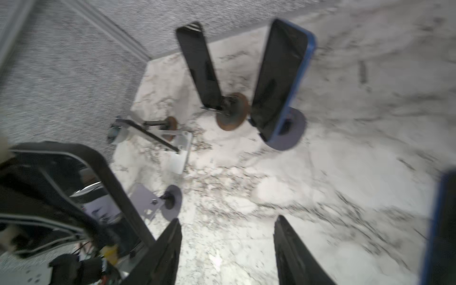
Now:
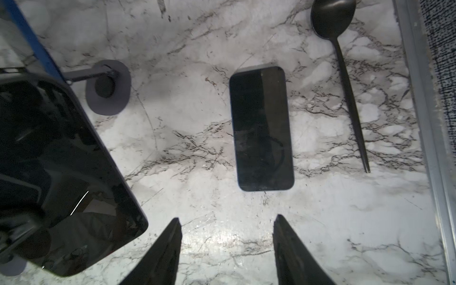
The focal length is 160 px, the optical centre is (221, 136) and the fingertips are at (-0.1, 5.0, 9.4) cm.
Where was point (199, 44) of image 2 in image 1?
[401, 122]
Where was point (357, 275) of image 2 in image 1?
out of view
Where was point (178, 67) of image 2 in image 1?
[364, 136]
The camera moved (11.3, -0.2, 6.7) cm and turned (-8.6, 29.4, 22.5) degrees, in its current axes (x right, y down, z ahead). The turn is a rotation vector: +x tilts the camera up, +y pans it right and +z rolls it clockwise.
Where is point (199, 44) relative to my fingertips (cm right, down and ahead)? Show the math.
Same point in image 1: (401, 122)
Lens distortion: small
Corrected for the turn = (401, 122) rotated by (8.6, -29.4, -22.5) degrees = (264, 68)
Shift in x = 264 - 199 = 65 px
Pixels from centre = 264 - 221 = 43 px
Depth = (focal length * move right - pixels from centre * move ahead) / shift = (160 * 11.3 - 43 * 6.7) / 65 = (1808 - 288.1) / 65 = 1519.9 / 65 = 23.4 cm
Right of the camera ~ -3.2 cm
Down from the camera ~ -12.6 cm
From the fingertips = (right, down, depth) - fingertips = (-3.2, -12.6, 23.4) - (-0.1, 5.0, 9.4) = (-3.1, -17.6, 14.0) cm
Is that point where the fingertips would close? no
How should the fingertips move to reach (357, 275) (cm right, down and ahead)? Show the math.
Same point in image 1: out of view, so can't triangulate
Depth ~ 19.1 cm
Right of the camera ~ 16.3 cm
Down from the camera ~ 15.6 cm
From the fingertips = (right, down, depth) - fingertips = (16.3, 15.6, 19.1) - (-0.1, 5.0, 9.4) = (16.4, 10.6, 9.7) cm
Is that point where the fingertips would close? no
